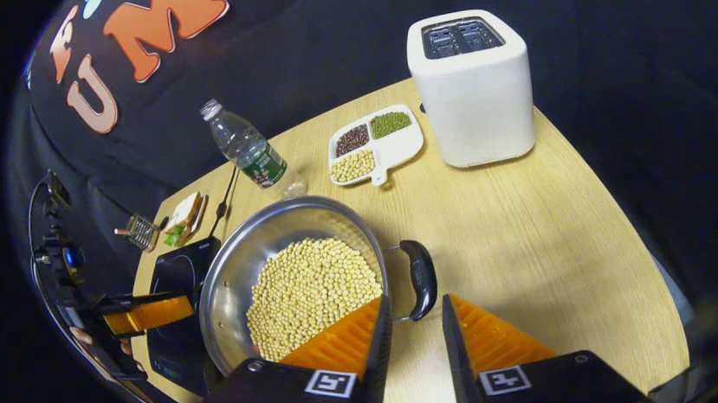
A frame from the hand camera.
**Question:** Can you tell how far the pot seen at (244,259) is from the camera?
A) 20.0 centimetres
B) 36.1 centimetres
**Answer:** B) 36.1 centimetres

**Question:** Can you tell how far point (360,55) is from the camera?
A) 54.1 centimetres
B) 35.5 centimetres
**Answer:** A) 54.1 centimetres

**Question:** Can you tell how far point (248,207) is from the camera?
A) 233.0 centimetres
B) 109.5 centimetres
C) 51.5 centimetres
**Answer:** C) 51.5 centimetres

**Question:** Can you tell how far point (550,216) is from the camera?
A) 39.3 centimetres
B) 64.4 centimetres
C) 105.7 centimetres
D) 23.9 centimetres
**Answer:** D) 23.9 centimetres

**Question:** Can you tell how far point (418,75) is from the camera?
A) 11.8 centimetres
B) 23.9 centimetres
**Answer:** B) 23.9 centimetres

